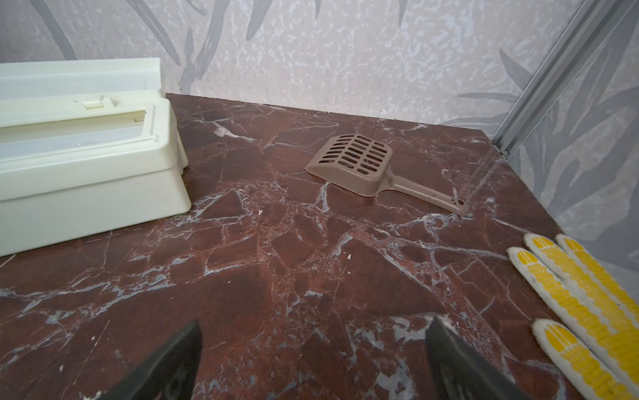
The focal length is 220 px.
finger alignment to the brown scoop near x=352, y=156	Right 5.0 centimeters, up 0.8 centimeters
fingers to the yellow glove near x=571, y=293 forward along the gripper's pointing direction	8.3 centimeters
the yellow glove near x=571, y=293 lateral side relative to the gripper	Right
TCP to the brown scoop near x=352, y=156 along tool axis	21.8 centimeters
